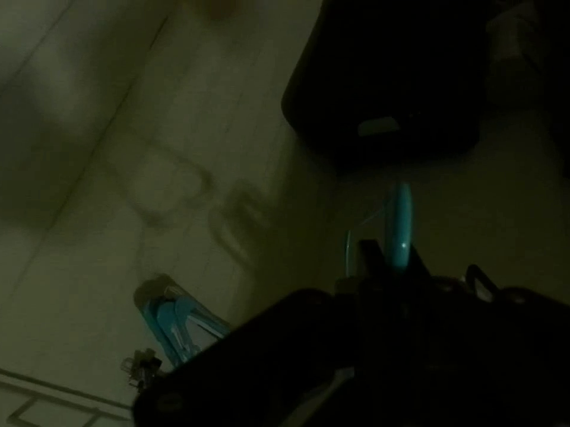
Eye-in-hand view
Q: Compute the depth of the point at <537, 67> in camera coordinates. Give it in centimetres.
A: 109.5 centimetres
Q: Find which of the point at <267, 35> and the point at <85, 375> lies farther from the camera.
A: The point at <267, 35>
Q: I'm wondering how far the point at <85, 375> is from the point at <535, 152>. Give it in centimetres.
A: 113.9 centimetres
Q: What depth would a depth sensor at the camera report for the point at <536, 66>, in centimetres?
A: 109.5 centimetres
